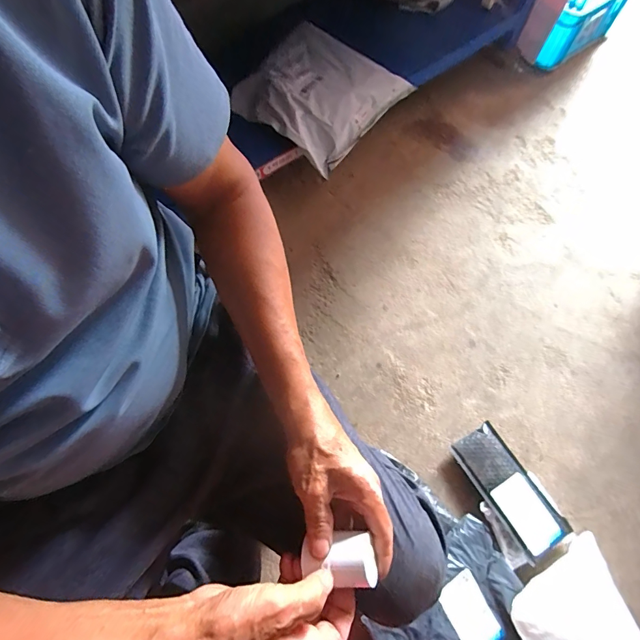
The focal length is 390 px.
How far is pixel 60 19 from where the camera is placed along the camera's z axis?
17.4cm

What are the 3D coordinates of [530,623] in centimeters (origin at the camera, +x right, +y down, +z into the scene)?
(34.1, 49.1, 63.6)

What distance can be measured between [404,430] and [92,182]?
0.780 m

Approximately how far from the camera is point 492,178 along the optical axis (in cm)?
114.4

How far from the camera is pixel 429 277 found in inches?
39.55

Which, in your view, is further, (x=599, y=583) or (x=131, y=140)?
(x=599, y=583)

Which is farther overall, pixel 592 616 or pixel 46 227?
pixel 592 616

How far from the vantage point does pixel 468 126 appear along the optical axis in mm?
1254

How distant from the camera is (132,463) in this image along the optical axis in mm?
410

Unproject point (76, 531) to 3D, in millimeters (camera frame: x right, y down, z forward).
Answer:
(-238, 206, 384)

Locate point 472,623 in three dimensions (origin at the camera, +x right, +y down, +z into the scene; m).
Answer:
(0.261, 0.519, 0.673)

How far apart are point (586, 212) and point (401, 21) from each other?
830mm

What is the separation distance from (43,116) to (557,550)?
0.986 meters

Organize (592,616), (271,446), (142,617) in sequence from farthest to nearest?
(592,616) → (271,446) → (142,617)

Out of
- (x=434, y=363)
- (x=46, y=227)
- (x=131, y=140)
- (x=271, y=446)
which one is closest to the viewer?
(x=46, y=227)

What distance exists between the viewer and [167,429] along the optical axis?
1.363 feet

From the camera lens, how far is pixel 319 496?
1.098 ft

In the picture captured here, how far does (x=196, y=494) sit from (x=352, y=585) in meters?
0.173

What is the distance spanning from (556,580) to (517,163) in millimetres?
1060

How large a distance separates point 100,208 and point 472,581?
31.97 inches

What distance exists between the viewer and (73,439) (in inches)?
11.61

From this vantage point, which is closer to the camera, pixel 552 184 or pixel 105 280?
pixel 105 280

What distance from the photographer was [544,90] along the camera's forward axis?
4.259 feet
